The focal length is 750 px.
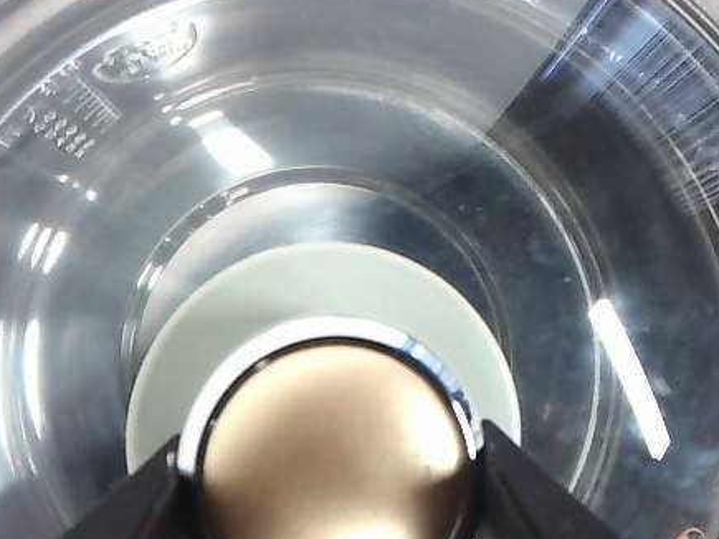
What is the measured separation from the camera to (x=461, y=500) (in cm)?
10.9

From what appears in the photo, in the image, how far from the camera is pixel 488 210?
0.875 ft

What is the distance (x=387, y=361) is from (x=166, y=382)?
0.04 metres

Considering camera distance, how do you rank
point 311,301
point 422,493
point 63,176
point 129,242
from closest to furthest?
point 422,493, point 311,301, point 63,176, point 129,242

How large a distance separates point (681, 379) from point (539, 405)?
0.07 metres

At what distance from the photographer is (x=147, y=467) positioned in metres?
0.11

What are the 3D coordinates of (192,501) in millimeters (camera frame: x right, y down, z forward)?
(-24, 33, 107)

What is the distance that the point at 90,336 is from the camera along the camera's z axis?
0.828 feet

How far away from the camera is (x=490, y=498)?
0.11 metres

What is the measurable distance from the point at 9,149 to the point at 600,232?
0.562 feet

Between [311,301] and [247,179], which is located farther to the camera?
[247,179]

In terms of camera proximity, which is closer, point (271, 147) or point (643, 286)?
point (643, 286)

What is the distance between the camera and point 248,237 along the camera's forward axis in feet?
0.85

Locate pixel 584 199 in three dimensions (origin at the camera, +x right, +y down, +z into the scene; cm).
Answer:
(6.9, -2.2, 23.3)

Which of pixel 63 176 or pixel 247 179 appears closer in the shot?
pixel 63 176

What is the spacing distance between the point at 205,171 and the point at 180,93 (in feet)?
0.12

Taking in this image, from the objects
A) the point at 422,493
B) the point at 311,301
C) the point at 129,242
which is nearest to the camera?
the point at 422,493

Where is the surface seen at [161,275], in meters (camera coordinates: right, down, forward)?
(-0.069, 0.002, 0.260)

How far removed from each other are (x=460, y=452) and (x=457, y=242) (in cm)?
17.1

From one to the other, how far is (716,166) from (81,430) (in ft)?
0.67

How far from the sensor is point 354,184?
26.9 centimetres

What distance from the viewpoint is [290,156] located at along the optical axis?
26.0cm

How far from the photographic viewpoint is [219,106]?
23.7 centimetres
